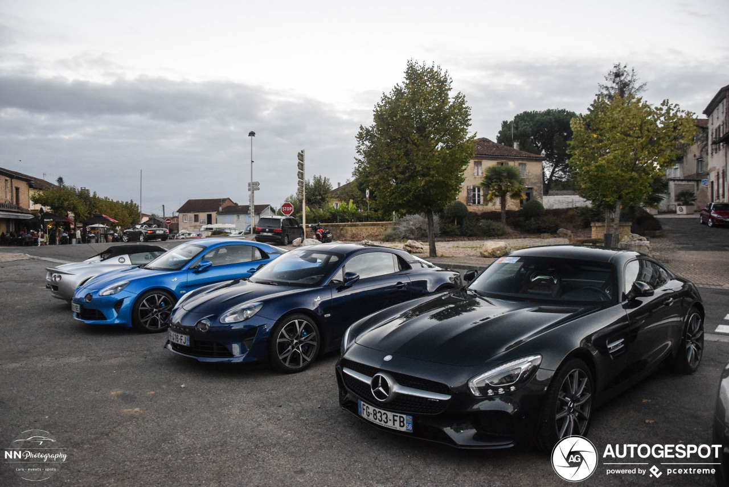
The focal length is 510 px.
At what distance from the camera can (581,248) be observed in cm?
495

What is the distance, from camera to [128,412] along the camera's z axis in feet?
14.3

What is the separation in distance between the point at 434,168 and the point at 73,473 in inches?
734

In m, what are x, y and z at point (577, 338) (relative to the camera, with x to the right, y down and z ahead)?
(1.48, 0.66, 3.55)

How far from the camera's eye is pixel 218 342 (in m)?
5.14

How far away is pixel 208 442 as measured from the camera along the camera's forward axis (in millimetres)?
3699

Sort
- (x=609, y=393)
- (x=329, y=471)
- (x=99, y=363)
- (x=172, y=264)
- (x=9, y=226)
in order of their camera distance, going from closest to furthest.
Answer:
(x=329, y=471) < (x=609, y=393) < (x=99, y=363) < (x=172, y=264) < (x=9, y=226)

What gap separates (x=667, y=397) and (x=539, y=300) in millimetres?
1522

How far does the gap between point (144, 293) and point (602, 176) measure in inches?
668

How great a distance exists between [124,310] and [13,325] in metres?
2.47

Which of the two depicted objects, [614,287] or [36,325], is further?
[36,325]

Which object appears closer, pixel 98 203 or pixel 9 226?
pixel 9 226

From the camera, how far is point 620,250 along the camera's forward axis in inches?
194

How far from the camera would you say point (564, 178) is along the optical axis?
239 ft

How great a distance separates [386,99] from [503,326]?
19.7 metres

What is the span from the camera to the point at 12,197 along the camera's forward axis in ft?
156

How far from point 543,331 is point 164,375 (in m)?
3.92

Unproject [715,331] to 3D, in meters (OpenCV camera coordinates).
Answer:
(4.98, 1.25, 7.26)

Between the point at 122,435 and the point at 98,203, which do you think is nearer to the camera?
the point at 122,435

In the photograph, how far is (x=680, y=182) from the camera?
54844 mm

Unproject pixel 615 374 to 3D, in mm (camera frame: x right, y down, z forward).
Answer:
(1921, 1003, 3906)

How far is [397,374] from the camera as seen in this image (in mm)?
3404

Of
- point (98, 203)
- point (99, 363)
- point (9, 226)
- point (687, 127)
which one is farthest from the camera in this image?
point (98, 203)
